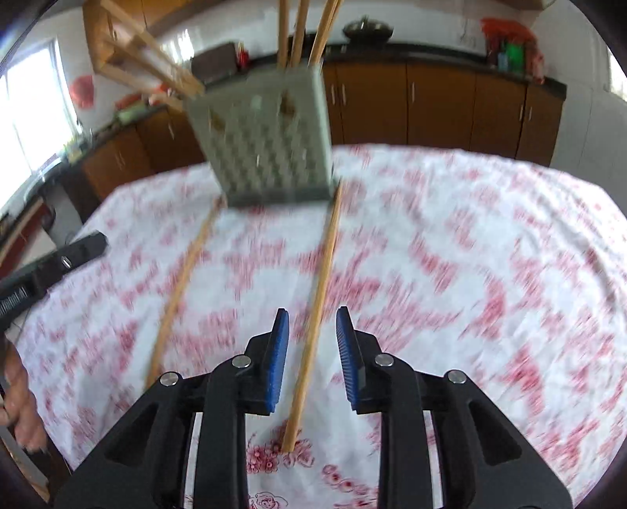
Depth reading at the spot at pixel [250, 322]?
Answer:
168 mm.
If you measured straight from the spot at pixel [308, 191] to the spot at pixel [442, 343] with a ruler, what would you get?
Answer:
185 mm.
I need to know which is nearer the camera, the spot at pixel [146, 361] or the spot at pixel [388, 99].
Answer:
The spot at pixel [146, 361].
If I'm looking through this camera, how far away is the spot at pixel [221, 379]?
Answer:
62 mm.
